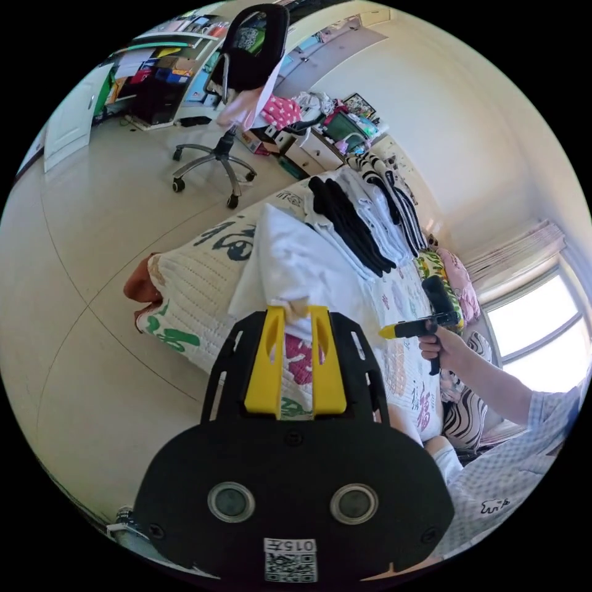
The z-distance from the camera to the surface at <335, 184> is 429 millimeters.
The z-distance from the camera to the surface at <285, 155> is 1341 millimeters.
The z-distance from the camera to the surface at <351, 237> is 414 millimeters.
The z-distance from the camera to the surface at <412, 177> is 1375 millimeters.
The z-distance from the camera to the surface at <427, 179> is 1321 millimeters.
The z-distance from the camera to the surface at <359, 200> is 368 millimeters.
